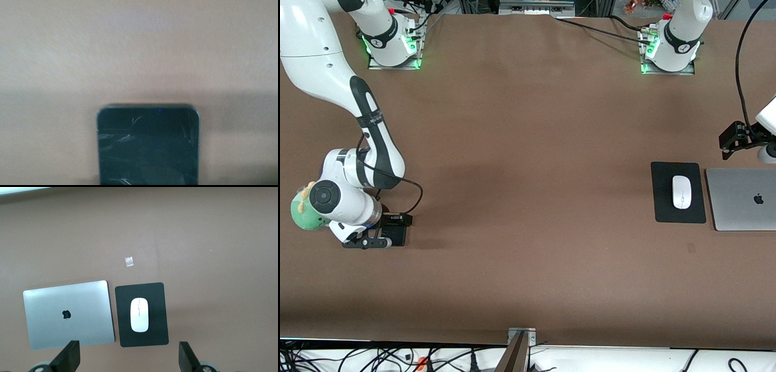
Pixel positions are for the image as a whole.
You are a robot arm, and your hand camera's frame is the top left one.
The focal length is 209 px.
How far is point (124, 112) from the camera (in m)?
0.15
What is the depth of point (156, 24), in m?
0.15
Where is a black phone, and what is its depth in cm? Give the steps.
Position in the image: (147, 158)
Opposite edges: (99, 160), (197, 160)
Size in pixels = 197 - 99 = 98 px
Real size ≈ 7.5 cm
Distance from the camera = focal length * real size / size in pixels = 209 * 7.5 / 98 = 16.0 cm
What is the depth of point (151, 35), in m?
0.15
